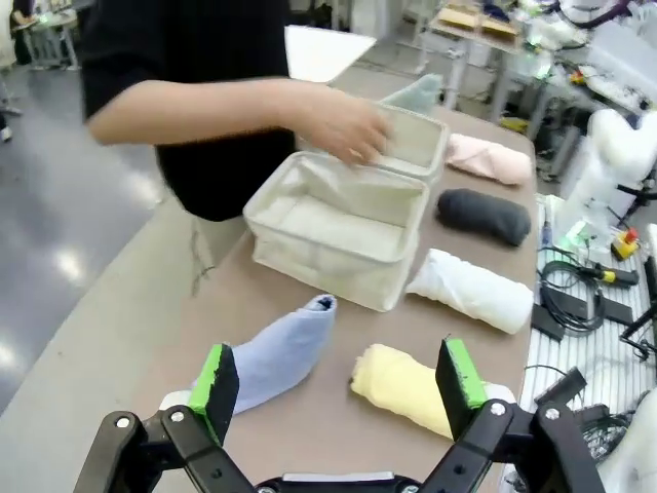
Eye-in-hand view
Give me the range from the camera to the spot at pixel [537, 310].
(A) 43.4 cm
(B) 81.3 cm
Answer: (B) 81.3 cm
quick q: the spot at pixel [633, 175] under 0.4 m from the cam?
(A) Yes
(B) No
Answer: (B) No
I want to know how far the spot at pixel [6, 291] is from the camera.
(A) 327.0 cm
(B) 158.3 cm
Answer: (B) 158.3 cm
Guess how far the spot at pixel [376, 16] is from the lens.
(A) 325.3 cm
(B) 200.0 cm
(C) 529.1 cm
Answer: (A) 325.3 cm
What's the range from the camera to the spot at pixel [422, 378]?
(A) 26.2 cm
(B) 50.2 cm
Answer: (B) 50.2 cm
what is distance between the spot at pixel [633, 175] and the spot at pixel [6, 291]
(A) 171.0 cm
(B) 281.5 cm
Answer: (B) 281.5 cm
